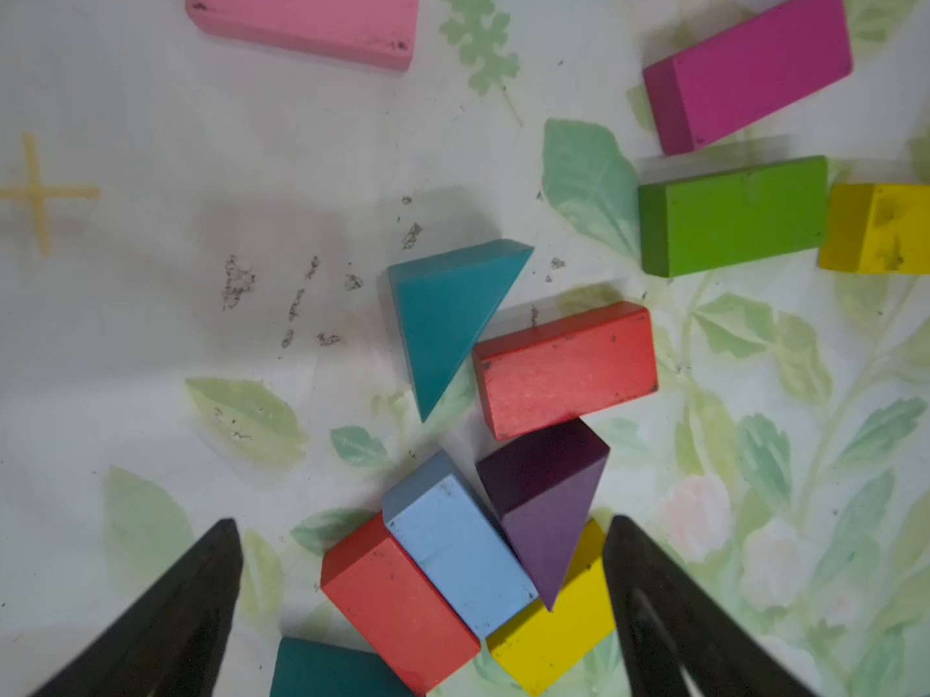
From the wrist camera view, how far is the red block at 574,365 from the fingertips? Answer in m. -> approx. 0.077 meters
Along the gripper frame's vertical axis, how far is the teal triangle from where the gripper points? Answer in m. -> up: 0.034 meters
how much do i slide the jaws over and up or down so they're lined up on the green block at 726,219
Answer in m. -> right: 0.100 meters, up: 0.044 meters
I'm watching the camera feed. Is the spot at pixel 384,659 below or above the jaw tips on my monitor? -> below
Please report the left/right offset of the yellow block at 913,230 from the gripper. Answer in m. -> right: 0.173 meters
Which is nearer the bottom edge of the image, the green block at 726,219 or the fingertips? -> the fingertips
